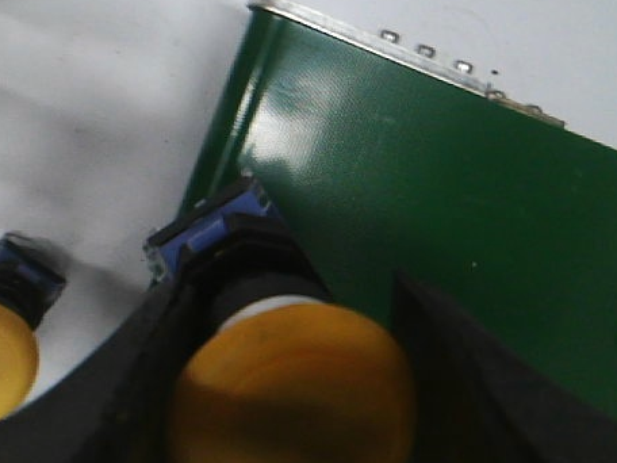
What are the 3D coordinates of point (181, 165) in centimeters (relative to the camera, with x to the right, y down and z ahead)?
(-5.1, -2.6, 26.4)

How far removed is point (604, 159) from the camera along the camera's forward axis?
23.2 cm

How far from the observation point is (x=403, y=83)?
0.676 ft

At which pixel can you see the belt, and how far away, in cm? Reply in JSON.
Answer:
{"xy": [505, 222], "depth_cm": 22.8}

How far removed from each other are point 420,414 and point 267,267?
50 millimetres

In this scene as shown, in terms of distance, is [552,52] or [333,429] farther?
[552,52]

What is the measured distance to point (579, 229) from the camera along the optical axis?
23.6cm

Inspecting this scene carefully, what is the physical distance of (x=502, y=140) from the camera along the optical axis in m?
0.220

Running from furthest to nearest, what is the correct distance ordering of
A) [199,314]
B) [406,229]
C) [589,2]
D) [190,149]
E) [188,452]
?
[589,2] → [190,149] → [406,229] → [199,314] → [188,452]

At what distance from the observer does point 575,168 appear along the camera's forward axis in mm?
230

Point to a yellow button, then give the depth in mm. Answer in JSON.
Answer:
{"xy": [290, 419], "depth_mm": 98}

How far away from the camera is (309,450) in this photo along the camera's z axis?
99 millimetres

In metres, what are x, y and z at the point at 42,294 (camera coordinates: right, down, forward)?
(-0.094, 0.022, 0.236)

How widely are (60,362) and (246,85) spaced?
0.146 meters

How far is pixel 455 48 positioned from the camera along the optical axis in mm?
282

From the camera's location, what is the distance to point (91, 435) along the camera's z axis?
0.240 ft

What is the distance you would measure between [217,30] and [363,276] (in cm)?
11.4

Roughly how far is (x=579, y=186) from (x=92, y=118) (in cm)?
17.9

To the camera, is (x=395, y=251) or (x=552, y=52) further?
(x=552, y=52)
